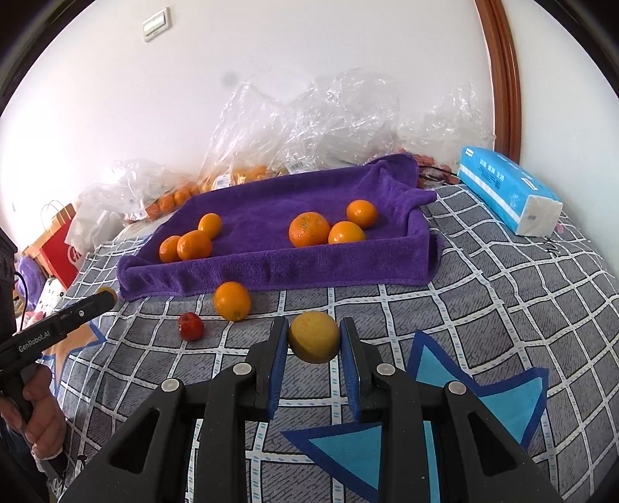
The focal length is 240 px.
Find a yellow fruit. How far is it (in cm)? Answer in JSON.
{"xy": [314, 337], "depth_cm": 10.1}
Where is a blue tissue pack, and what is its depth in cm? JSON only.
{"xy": [507, 190], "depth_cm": 20.0}
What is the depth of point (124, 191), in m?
0.335
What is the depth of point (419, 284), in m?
0.182
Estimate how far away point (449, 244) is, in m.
0.202
